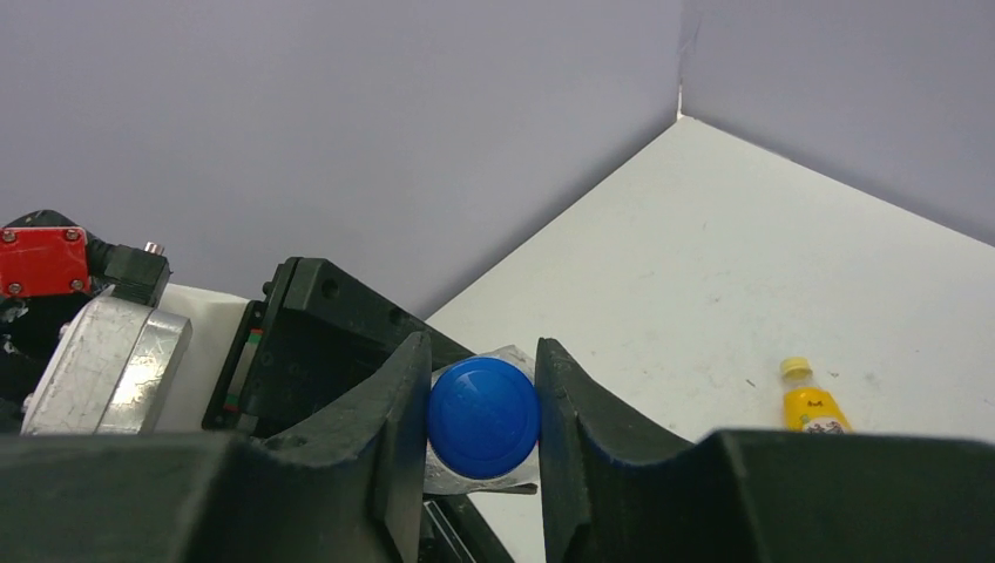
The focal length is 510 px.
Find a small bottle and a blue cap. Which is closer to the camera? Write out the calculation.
Small bottle: pixel (813, 415), depth ≈ 52.8 cm
Blue cap: pixel (481, 399), depth ≈ 11.8 cm
Comparison: 11.8 < 52.8
Answer: blue cap
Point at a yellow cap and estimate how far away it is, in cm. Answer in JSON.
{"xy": [796, 370], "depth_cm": 58.1}
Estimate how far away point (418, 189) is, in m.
0.656
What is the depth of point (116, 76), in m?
0.407
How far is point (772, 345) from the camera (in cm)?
63.6
